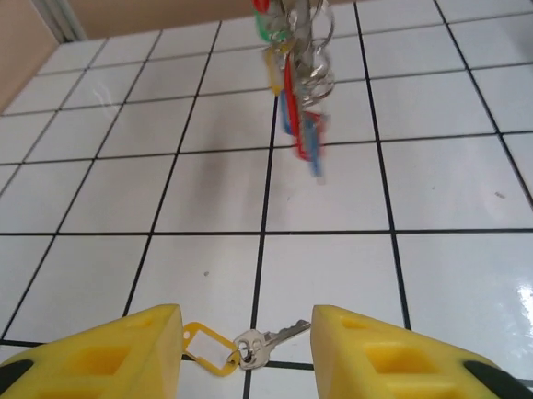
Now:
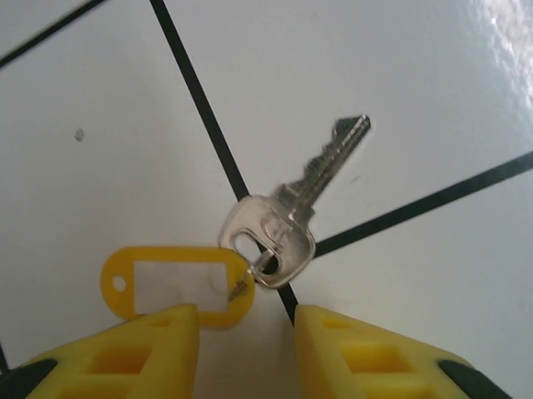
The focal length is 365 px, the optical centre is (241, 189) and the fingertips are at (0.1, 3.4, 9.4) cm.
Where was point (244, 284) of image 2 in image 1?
[234, 362]
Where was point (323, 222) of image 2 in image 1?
[276, 354]
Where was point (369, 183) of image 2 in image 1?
[299, 348]
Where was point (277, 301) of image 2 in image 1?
[243, 377]
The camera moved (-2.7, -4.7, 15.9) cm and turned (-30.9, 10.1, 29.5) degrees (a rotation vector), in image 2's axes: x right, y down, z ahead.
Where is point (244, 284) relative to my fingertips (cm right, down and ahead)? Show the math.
Same point in image 1: (234, 362)
Lens distortion: small
Corrected for the turn = (234, 362) rotated by (30.9, -10.1, -29.5) degrees = (205, 160)
Shift in y = 160 - 284 = -124 px
Pixels from centre = 160 - 189 = -29 px
Depth = (focal length × move down - pixels from centre × move ahead) / shift = (365 × (-4.7) - (-29) × 15.9) / (-124) = (-1715.5 - (-461.1)) / (-124) = -1254.4 / (-124) = 10.1 cm
Right of the camera = (x - centre x) × depth / focal length = (244 - 241) × 10.1 / 365 = 0.1 cm
Down from the camera = (y - centre y) × depth / focal length = (284 - 189) × 10.1 / 365 = 2.6 cm
Offset = (right, down, depth) - fingertips = (0.1, 2.6, 10.1) - (0.1, 3.4, 9.4) = (0.0, -0.8, 0.7) cm
Would closing now pinch that exact spot? maybe
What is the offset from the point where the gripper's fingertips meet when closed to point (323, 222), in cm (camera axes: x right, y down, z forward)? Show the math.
Same point in image 1: (276, 354)
Lens distortion: small
Corrected for the turn = (276, 354) rotated by (30.9, -10.1, -29.5) degrees = (235, 135)
Shift in x = 235 - 323 = -88 px
Pixels from centre = 235 - 241 = -6 px
Depth = (focal length × move right - pixels from centre × move ahead) / shift = (365 × (-2.7) - (-6) × 15.9) / (-88) = (-985.5 - (-95.4)) / (-88) = -890.1 / (-88) = 10.1 cm
Right of the camera = (x - centre x) × depth / focal length = (323 - 241) × 10.1 / 365 = 2.3 cm
Down from the camera = (y - centre y) × depth / focal length = (222 - 189) × 10.1 / 365 = 0.9 cm
Offset = (right, down, depth) - fingertips = (2.3, 0.9, 10.1) - (0.1, 3.4, 9.4) = (2.2, -2.5, 0.7) cm
Would closing now pinch that exact spot? no
